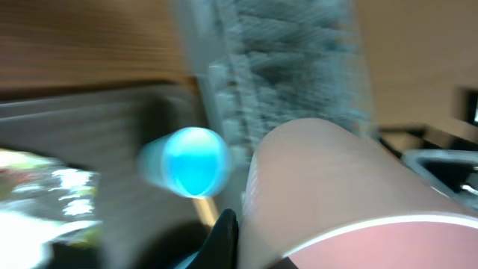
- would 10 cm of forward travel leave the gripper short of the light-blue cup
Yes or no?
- yes
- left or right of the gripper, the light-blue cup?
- left
